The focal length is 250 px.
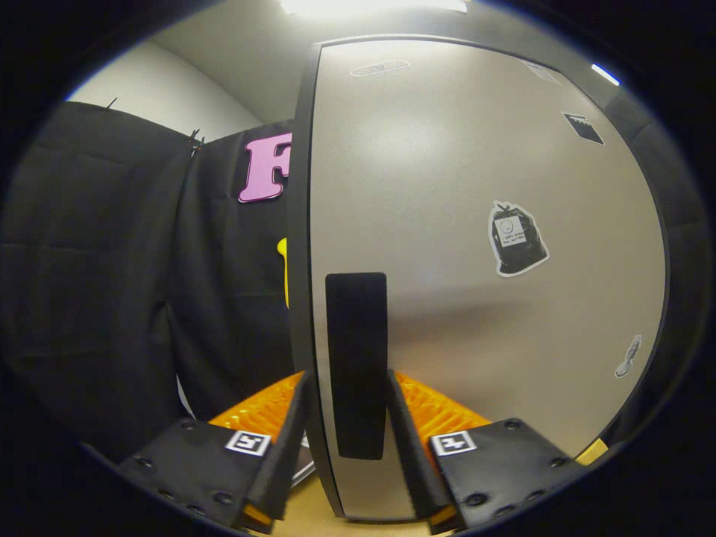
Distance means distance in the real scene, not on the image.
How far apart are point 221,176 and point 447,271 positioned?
0.691 m

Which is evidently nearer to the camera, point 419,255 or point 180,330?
point 419,255

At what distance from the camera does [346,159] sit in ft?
0.599

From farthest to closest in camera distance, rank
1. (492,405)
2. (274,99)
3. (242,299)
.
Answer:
(274,99) → (242,299) → (492,405)

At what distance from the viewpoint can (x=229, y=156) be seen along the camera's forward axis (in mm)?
569

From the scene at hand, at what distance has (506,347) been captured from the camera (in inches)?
5.95

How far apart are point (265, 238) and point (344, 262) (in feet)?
1.380

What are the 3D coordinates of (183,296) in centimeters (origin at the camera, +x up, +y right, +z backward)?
(-9.1, -51.8, -56.2)

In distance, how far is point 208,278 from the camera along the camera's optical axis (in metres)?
0.551

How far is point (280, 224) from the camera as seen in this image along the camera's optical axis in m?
0.533

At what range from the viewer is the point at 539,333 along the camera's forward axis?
0.145 m

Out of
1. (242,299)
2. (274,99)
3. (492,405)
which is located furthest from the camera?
(274,99)

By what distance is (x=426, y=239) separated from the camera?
6.62 inches

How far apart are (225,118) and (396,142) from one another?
2103 mm

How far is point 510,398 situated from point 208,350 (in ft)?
2.328

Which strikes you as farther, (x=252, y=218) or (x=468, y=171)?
(x=252, y=218)

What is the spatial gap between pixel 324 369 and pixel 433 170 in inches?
7.77

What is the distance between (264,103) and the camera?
1.489 metres

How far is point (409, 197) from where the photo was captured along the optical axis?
0.172m

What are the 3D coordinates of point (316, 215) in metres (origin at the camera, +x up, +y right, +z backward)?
(0.047, -0.032, -0.181)

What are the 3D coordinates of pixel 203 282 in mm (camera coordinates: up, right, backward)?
(-41, -424, -551)

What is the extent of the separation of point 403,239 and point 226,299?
53.5cm

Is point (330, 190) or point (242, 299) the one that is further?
point (242, 299)
